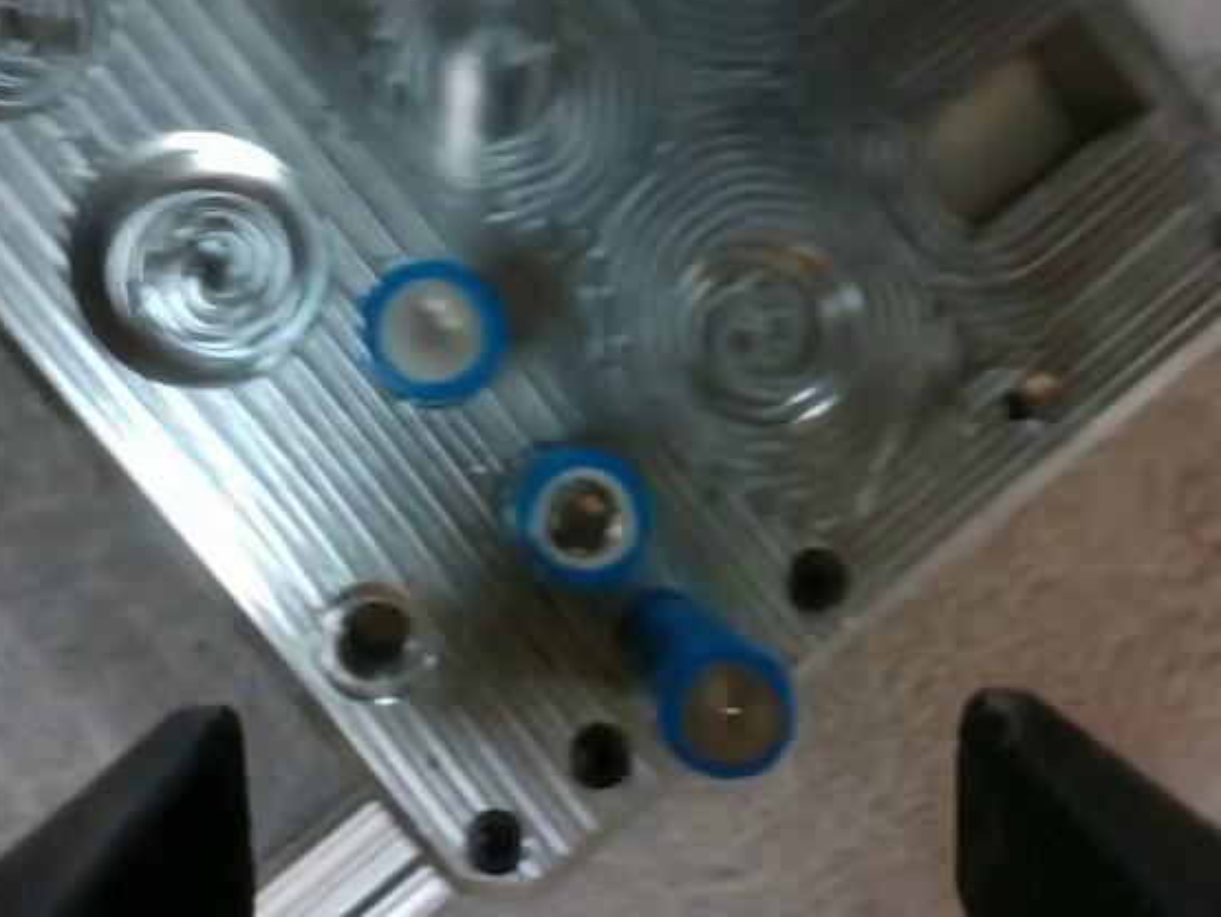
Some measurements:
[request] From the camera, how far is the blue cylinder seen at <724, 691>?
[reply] 195 millimetres
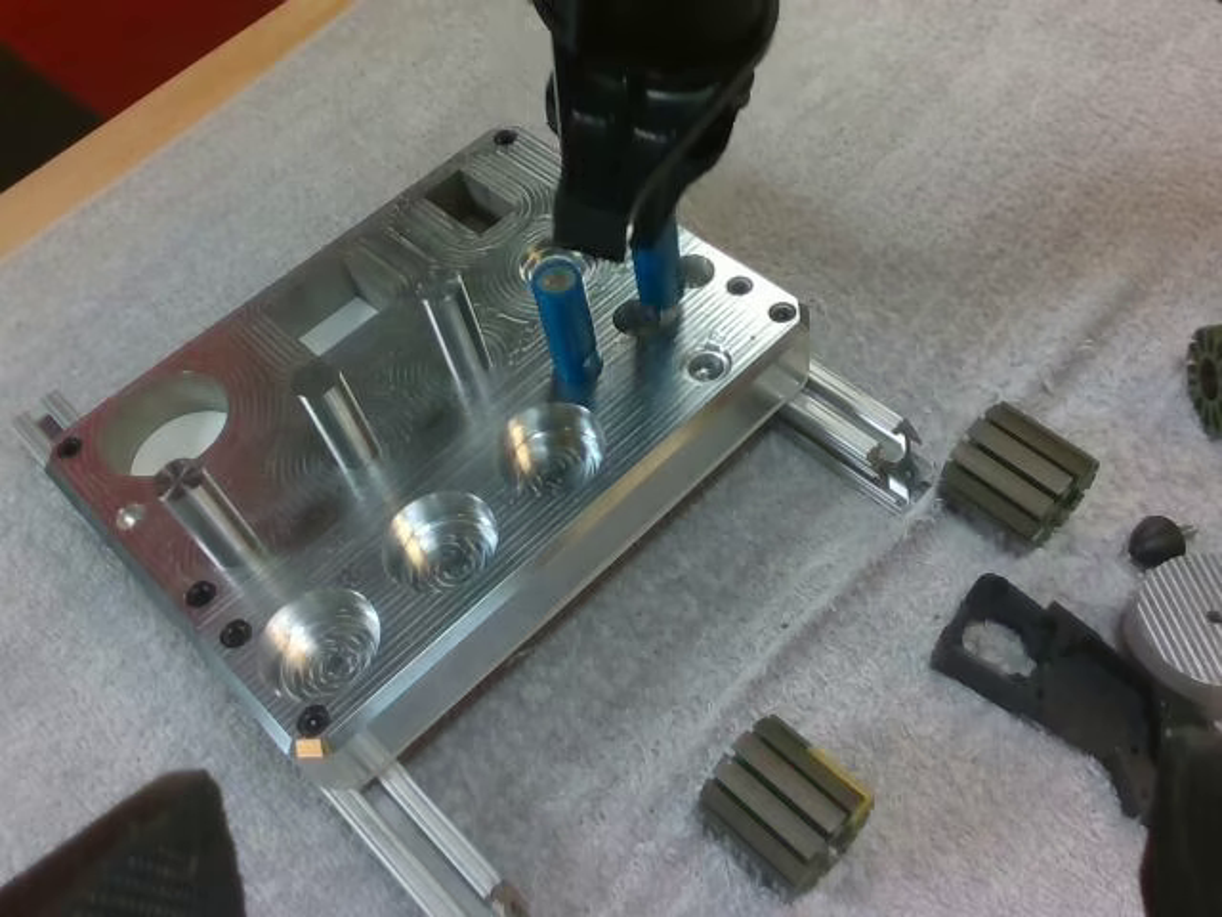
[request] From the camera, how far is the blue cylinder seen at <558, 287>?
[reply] 386 millimetres
